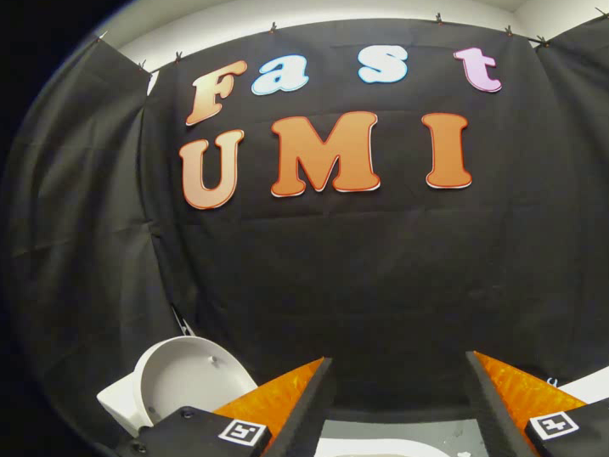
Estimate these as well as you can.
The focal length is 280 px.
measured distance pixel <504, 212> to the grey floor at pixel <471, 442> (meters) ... 1.123
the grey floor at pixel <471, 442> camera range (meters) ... 0.656
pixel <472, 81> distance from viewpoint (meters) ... 0.841
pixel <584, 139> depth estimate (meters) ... 0.632
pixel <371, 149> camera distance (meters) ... 0.933
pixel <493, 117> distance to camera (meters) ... 0.819
